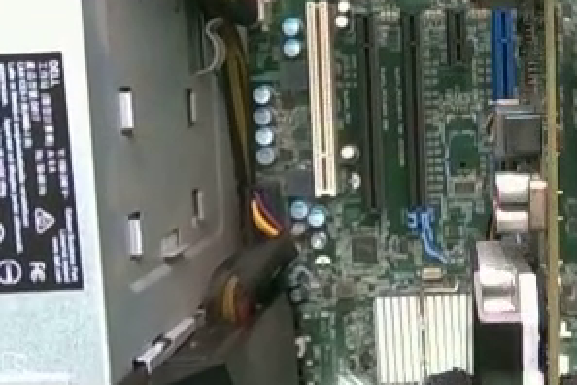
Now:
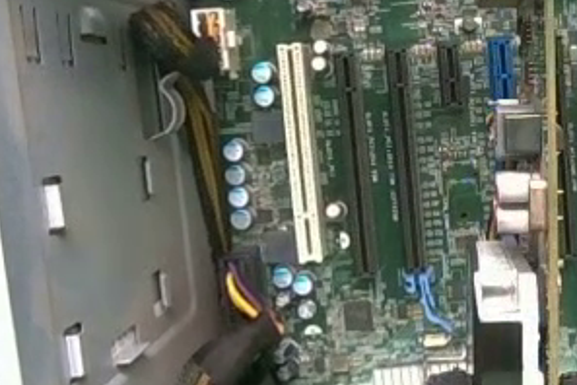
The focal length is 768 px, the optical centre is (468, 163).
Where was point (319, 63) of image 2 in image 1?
[342, 21]
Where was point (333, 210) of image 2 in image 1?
[347, 152]
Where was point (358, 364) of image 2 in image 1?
[362, 292]
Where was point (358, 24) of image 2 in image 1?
out of view
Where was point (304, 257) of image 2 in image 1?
[319, 191]
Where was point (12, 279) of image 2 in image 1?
[96, 161]
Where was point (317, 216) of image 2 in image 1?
[333, 157]
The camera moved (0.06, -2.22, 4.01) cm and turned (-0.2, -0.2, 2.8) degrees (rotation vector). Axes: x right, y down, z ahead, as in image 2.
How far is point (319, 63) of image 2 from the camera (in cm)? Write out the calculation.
Match in image 1: (342, 21)
Lens distortion: small
Corrected for the turn = (342, 21) rotated by (0.2, 0.2, -2.8) degrees = (338, 25)
Parallax in y = 25 - 63 = -38 px
Pixels from centre = 25 - 163 = -138 px
Depth = (focal length * move down - pixels from centre * move ahead) / parallax = (768 * (-2.22) - (-138) * 4.01) / (-38) = (-1704.96 - (-553.38)) / (-38) = -1151.58 / (-38) = 30.3 cm
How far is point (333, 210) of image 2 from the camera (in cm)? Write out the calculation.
Match in image 1: (347, 152)
Lens distortion: small
Corrected for the turn = (347, 152) rotated by (0.2, 0.2, -2.8) degrees = (349, 155)
Parallax in y = 155 - 210 = -55 px
Pixels from centre = 155 - 163 = -8 px
Depth = (focal length * move down - pixels from centre * move ahead) / parallax = (768 * (-2.22) - (-8) * 4.01) / (-55) = (-1704.96 - (-32.08)) / (-55) = -1672.88 / (-55) = 30.4 cm
